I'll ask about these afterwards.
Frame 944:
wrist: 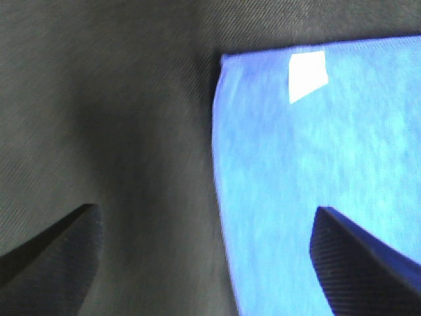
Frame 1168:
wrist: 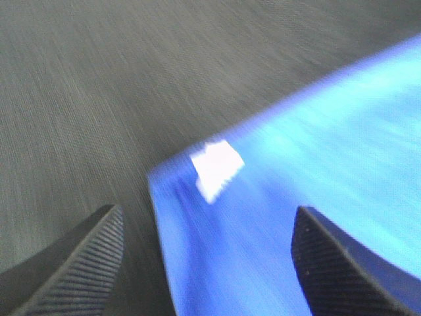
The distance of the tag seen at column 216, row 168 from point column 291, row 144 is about 4.9 cm.
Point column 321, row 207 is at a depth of 18.5 cm.
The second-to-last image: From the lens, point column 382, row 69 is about 23.3 cm away.
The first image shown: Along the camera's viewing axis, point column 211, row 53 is 20.7 cm out.
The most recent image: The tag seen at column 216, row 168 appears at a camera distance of 19.9 cm.
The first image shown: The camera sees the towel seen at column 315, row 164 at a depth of 23.7 cm.
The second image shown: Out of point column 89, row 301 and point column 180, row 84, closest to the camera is point column 89, row 301.
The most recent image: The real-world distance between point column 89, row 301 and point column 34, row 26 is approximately 24.4 cm.
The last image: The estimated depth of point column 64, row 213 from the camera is 19.6 cm.
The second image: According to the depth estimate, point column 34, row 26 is 26.2 cm from the camera.
